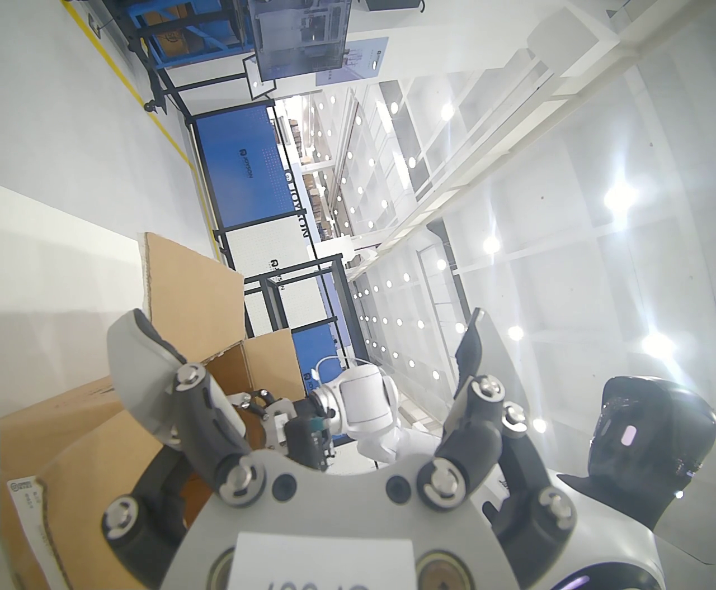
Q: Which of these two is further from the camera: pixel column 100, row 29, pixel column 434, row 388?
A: Pixel column 434, row 388
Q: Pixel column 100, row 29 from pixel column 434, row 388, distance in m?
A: About 7.39 m
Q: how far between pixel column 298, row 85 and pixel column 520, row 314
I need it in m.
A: About 4.80 m
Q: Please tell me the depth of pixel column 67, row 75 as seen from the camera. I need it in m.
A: About 1.23 m
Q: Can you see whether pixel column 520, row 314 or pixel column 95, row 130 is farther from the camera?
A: Pixel column 520, row 314
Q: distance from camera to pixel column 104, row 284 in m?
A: About 0.39 m
